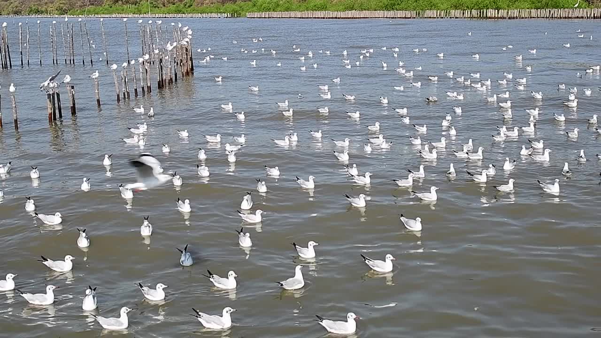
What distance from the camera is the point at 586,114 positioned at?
100 feet

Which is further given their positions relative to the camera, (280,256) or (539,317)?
(280,256)

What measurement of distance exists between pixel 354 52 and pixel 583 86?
24.2m

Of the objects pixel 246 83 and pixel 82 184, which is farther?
pixel 246 83

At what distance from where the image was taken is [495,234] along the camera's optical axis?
55.5 ft

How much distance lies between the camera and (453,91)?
3700 centimetres

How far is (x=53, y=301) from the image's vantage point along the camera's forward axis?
13.8 metres

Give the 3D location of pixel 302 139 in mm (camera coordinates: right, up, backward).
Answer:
(79, 1108, -27172)

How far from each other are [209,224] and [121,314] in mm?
5543

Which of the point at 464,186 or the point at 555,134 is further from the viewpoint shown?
the point at 555,134

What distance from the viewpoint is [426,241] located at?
16.7m

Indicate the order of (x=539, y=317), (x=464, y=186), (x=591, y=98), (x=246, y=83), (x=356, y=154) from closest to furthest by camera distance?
(x=539, y=317) → (x=464, y=186) → (x=356, y=154) → (x=591, y=98) → (x=246, y=83)

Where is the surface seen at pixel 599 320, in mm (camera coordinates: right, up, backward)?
(5332, -2710, -13039)

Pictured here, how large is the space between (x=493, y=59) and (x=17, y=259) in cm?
4116

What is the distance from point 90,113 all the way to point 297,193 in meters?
16.3

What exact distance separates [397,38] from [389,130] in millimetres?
44022

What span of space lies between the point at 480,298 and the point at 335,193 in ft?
23.1

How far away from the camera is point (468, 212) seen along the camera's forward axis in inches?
725

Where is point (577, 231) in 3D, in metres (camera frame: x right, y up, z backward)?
(6.47, -1.45, -17.08)

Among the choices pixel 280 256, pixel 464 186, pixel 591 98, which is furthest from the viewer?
pixel 591 98

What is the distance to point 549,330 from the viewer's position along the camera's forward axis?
12727mm

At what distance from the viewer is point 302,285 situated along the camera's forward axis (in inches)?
560

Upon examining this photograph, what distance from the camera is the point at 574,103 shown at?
31719 millimetres
